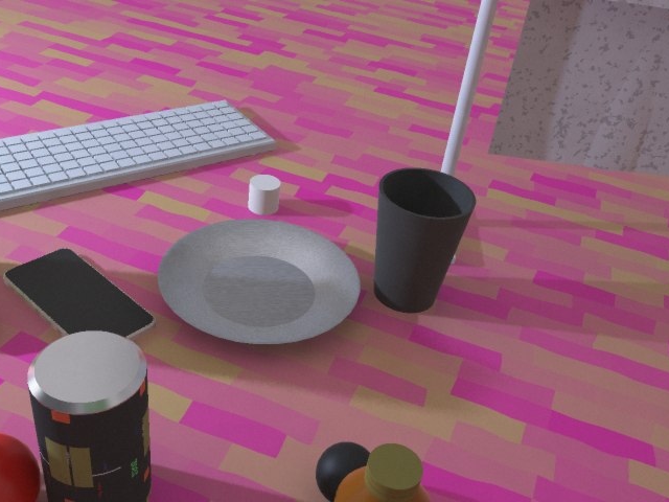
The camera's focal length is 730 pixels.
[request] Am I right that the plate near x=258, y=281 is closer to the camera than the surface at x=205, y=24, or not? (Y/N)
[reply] Y
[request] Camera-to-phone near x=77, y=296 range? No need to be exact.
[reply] Looks like 0.63m.
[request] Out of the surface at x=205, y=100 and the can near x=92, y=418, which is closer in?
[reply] Going with the can near x=92, y=418.
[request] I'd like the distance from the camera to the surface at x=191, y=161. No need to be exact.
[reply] Roughly 0.84m from the viewpoint.
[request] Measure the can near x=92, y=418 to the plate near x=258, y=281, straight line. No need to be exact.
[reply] About 0.30m apart.
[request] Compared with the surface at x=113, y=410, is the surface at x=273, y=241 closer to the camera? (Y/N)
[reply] N
